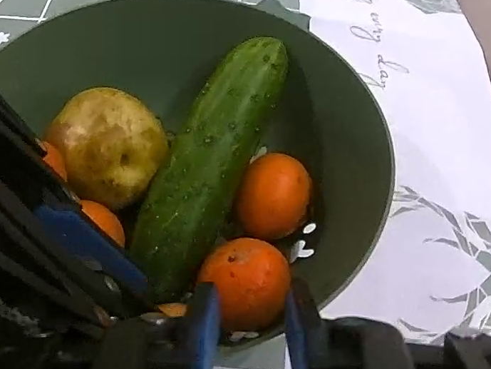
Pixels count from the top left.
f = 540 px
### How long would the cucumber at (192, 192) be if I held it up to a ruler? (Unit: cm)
12.9 cm

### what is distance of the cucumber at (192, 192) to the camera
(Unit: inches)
9.2 in

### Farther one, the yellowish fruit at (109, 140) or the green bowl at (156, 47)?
The green bowl

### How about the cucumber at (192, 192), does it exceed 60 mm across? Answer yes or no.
No

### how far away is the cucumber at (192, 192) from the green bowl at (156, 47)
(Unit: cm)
9.7 cm

